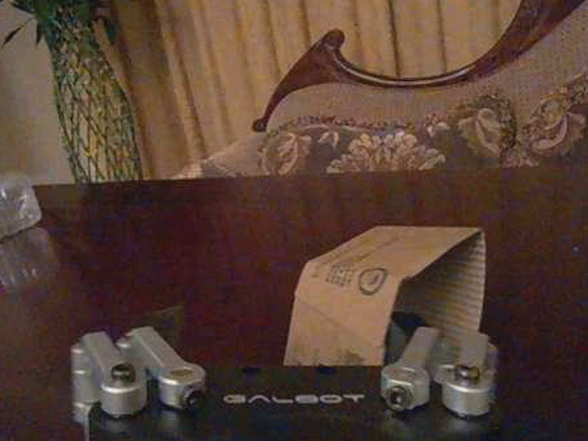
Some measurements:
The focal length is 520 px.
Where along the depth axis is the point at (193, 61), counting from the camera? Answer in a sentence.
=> Along the camera's viewing axis, the point at (193, 61) is 2.5 m out.
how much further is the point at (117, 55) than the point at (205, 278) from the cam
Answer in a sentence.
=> The depth offset of the point at (117, 55) relative to the point at (205, 278) is 2.2 m.
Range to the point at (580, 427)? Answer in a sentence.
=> Relative to the camera, the point at (580, 427) sits at a depth of 0.2 m.
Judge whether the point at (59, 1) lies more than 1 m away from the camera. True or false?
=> true
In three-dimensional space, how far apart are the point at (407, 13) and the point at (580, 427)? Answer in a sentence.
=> Measured point to point, the point at (407, 13) and the point at (580, 427) are 2.1 m apart.
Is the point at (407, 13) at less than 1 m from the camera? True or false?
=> false
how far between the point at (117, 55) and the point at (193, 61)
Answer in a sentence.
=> As the crow flies, the point at (117, 55) to the point at (193, 61) is 0.5 m.
